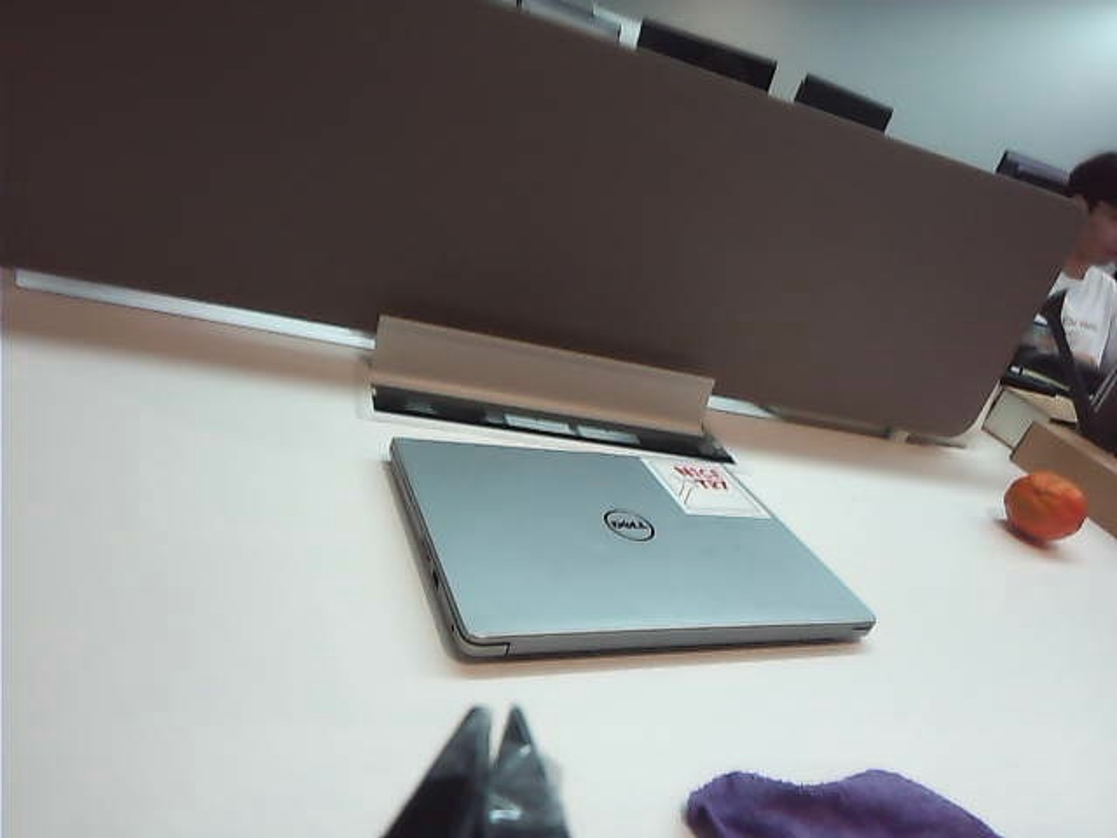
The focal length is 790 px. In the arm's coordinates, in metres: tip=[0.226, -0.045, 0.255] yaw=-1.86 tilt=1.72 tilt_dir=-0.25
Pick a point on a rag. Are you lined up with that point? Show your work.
Rag: pixel (822, 805)
Spot straight below the gripper: below the picture
Offset right in the picture: about 0.195 m
Offset up in the picture: about 0.236 m
Picture right, in the arm's axes = (cos(yaw), sin(yaw)) = (cos(-1.86), sin(-1.86)) = (-0.285, -0.958)
Picture up, in the arm's axes = (-sin(yaw), cos(yaw)) = (0.958, -0.285)
Move = offset right * picture right + offset up * picture up = 0.195 * (-0.285, -0.958) + 0.236 * (0.958, -0.285) = (0.171, -0.254) m
Goal = tip + move = (0.226, -0.045) + (0.171, -0.254) = (0.397, -0.299) m
Length of the move = sqrt(0.171^2 + (-0.254)^2) = 0.306 m
Lined up (within 0.02 m)? 0.306 >= 0.02, so no
